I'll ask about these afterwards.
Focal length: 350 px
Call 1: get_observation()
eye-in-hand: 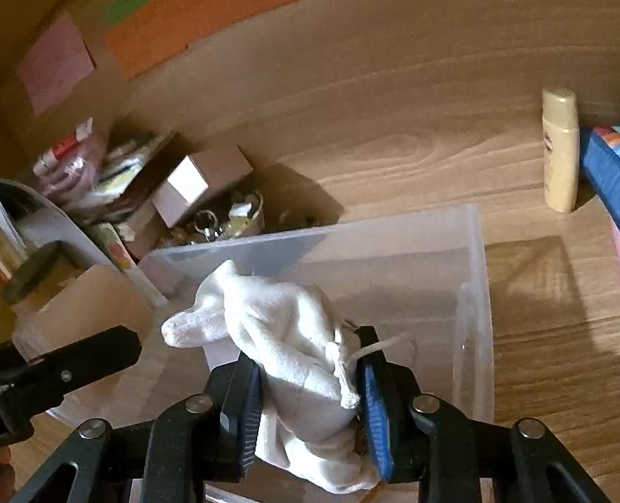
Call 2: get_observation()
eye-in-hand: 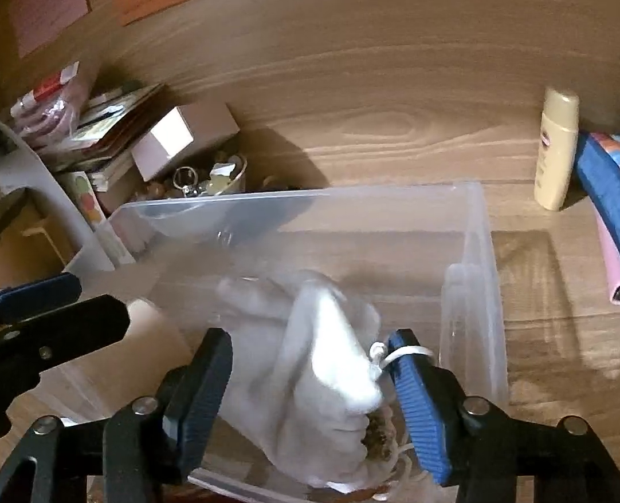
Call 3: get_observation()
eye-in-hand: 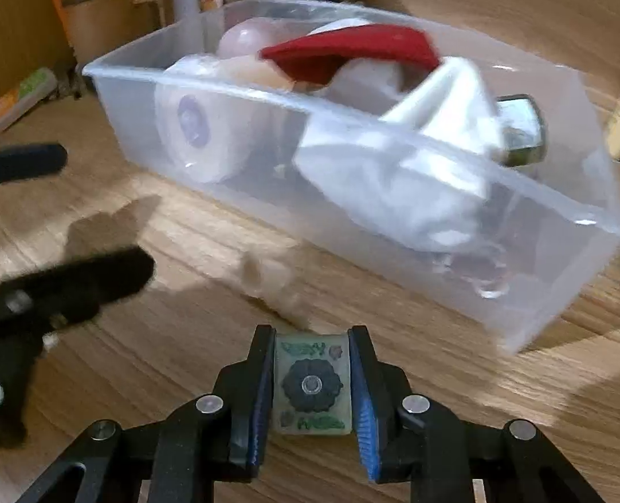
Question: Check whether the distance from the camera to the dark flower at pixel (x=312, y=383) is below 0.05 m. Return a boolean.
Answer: false

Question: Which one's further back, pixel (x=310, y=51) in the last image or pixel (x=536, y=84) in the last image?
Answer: pixel (x=536, y=84) in the last image

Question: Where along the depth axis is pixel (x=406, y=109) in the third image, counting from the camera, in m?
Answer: 0.122 m

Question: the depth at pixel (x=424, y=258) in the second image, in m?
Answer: 0.212 m

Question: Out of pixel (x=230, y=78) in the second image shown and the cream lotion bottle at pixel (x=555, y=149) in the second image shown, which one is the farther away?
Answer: pixel (x=230, y=78) in the second image shown

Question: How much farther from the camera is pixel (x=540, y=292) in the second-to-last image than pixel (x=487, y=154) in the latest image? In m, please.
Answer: 0.087 m

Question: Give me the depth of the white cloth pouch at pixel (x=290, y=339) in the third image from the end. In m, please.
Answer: 0.097 m

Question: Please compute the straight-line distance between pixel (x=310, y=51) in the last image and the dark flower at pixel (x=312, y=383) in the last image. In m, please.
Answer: 0.118 m

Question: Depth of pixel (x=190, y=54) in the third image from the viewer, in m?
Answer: 0.214 m

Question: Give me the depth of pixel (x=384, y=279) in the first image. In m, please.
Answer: 0.229 m

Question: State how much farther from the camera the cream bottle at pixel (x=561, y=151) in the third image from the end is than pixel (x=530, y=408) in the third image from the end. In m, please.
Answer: 0.058 m

